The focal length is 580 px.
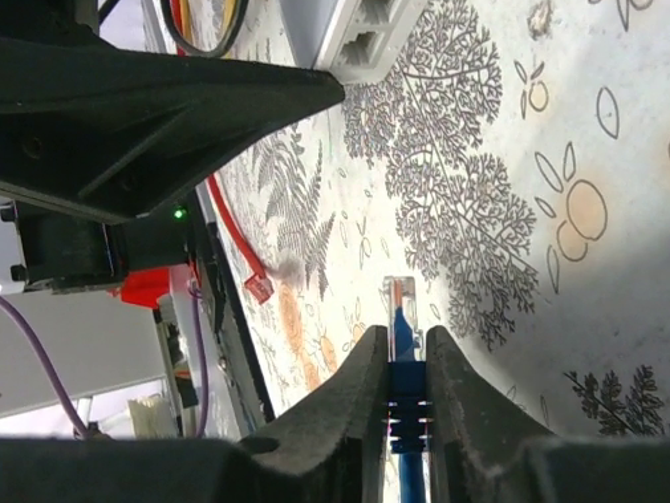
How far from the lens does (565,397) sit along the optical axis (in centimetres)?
11.4

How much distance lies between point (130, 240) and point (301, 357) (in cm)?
29.0

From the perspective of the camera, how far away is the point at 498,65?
0.387ft

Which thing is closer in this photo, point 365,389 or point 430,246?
point 365,389

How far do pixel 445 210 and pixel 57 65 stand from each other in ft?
0.312

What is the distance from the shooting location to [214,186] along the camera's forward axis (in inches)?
16.72

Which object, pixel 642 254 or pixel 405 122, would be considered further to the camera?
pixel 405 122

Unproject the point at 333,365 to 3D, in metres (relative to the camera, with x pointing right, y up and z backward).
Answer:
(0.000, -0.051, -0.257)

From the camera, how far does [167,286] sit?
1.025 metres

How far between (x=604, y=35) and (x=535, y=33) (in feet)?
0.058

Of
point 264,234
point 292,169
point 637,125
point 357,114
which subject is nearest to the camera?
point 637,125

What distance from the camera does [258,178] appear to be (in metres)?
0.326

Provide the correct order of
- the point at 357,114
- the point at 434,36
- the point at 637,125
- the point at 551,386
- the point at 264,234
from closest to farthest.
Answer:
the point at 637,125
the point at 551,386
the point at 434,36
the point at 357,114
the point at 264,234

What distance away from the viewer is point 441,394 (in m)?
0.092

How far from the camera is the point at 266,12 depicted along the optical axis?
0.262m

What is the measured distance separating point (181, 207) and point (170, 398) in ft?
6.896

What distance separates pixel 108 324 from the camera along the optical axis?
248.2cm

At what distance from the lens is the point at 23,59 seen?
0.440 ft

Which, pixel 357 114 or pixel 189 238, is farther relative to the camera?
pixel 189 238

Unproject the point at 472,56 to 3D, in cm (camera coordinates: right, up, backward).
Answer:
(3.1, 4.3, -12.5)

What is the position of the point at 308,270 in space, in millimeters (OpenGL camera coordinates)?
(-11, -9, -270)

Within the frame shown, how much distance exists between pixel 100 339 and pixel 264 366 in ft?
7.457

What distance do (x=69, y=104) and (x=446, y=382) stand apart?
0.339 feet
